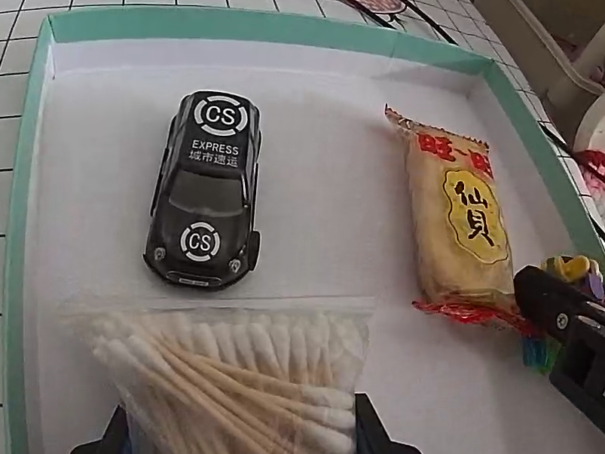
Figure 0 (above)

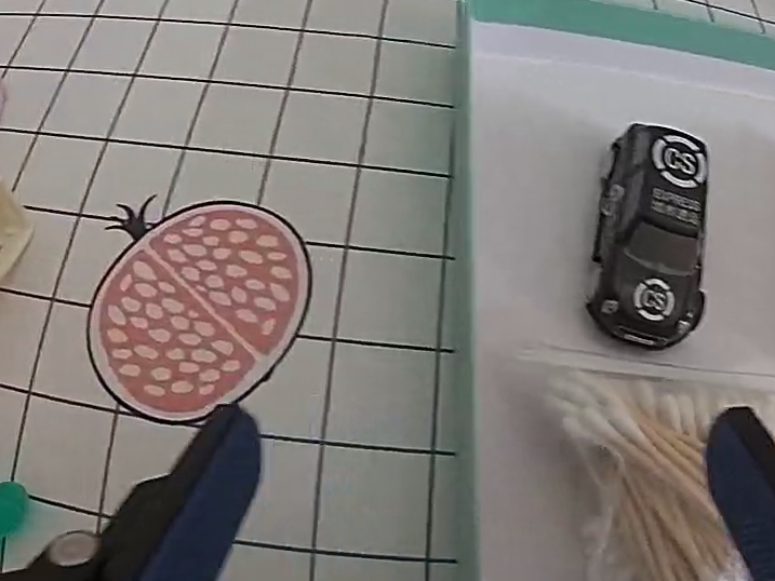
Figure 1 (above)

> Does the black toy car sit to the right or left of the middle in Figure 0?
Left.
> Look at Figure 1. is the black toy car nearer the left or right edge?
Right.
